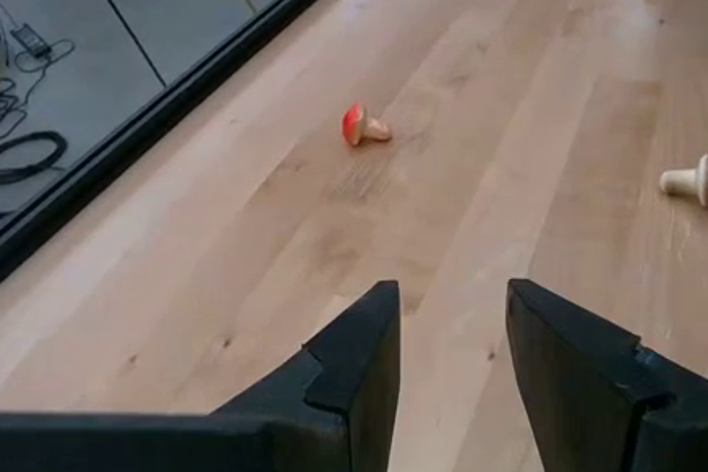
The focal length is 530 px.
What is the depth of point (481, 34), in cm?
46.5
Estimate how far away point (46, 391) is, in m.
0.273
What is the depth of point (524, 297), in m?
0.095
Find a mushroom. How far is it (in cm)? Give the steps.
Position in the image: (702, 182)
Endpoints: (690, 195), (705, 154)
Apparent span = √((705 − 690)² + (195 − 154)²) = 44 px
True span ≈ 2.4 cm
Depth = focal length × true span ÷ apparent span = 530 × 2.4 ÷ 44 = 28.9 cm
